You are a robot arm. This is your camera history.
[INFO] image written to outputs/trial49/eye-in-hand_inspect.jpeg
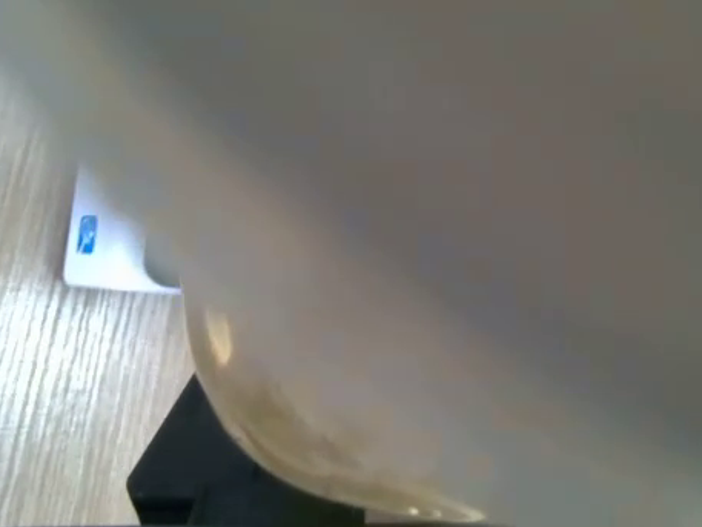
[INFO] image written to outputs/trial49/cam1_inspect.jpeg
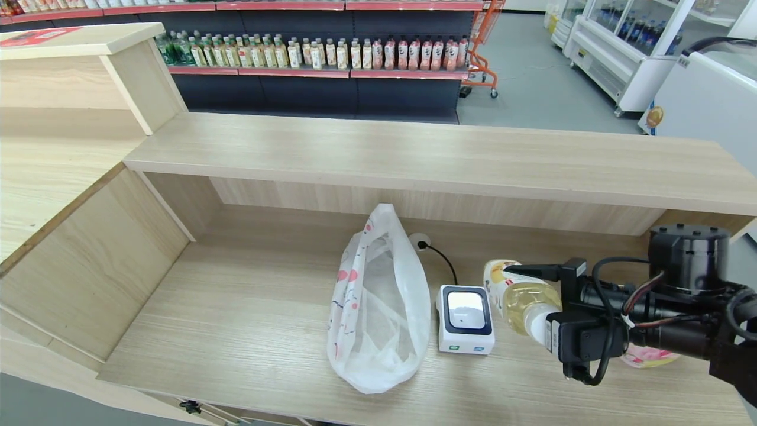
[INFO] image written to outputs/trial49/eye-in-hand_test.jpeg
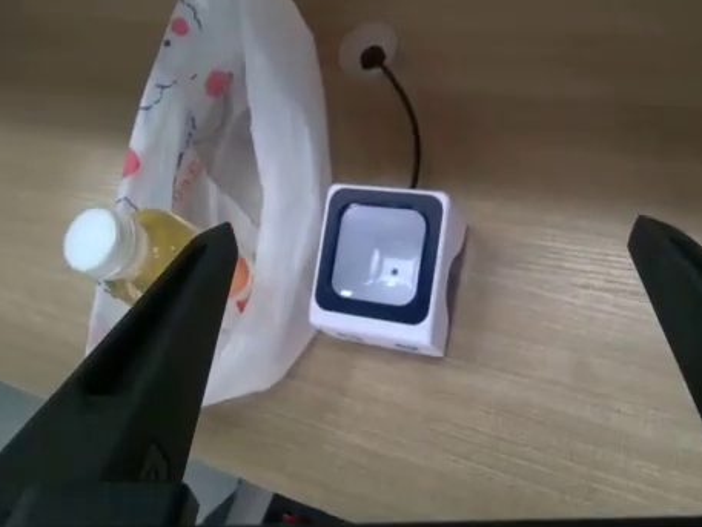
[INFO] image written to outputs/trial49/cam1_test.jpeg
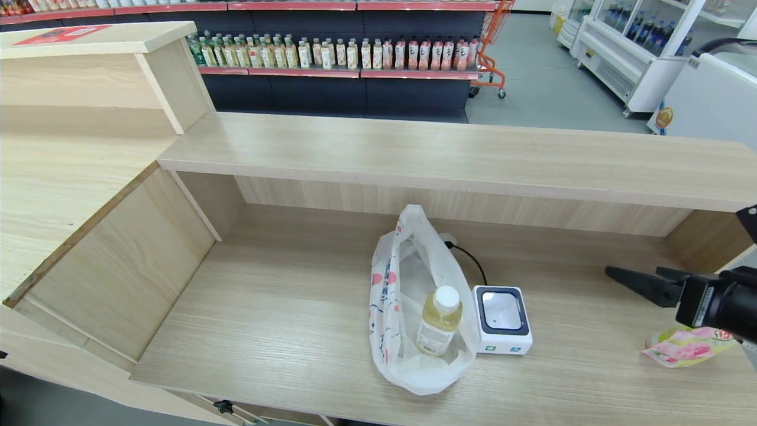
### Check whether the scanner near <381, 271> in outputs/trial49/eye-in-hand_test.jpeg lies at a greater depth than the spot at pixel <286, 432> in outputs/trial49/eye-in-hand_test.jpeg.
No.

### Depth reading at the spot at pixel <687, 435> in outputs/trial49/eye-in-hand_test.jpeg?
306 millimetres.

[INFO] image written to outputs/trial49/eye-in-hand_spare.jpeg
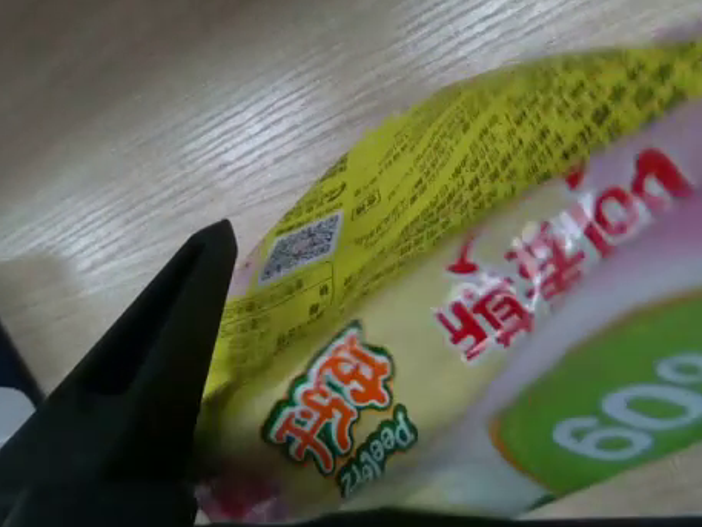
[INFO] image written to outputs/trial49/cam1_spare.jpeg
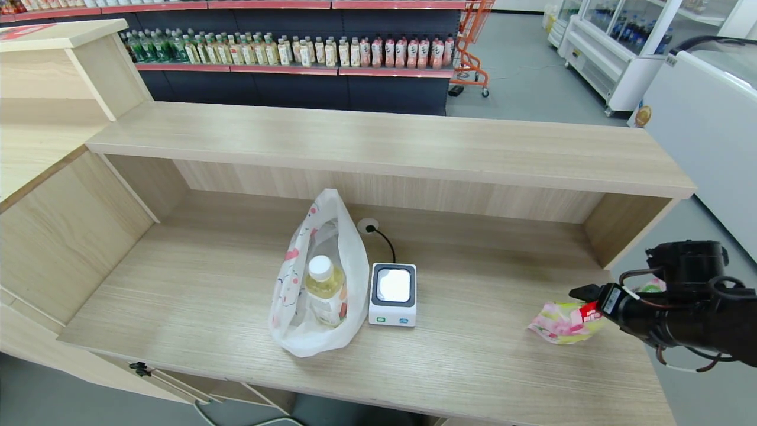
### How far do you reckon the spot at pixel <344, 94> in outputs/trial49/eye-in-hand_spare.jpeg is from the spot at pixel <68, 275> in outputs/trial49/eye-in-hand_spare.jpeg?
197 millimetres.

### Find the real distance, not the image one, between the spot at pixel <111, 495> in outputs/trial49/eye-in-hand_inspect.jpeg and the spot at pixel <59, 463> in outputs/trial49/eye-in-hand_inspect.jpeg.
33 millimetres.

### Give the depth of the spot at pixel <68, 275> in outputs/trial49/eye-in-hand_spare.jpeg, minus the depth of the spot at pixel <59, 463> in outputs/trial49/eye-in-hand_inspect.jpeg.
50 millimetres.

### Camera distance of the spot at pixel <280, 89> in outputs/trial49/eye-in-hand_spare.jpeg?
232 millimetres.

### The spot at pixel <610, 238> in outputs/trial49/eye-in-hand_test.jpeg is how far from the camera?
352 millimetres.

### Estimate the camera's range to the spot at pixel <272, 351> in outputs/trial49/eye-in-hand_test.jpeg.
396 millimetres.

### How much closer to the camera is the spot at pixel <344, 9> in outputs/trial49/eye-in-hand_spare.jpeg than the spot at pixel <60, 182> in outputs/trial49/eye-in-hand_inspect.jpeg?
33 millimetres.

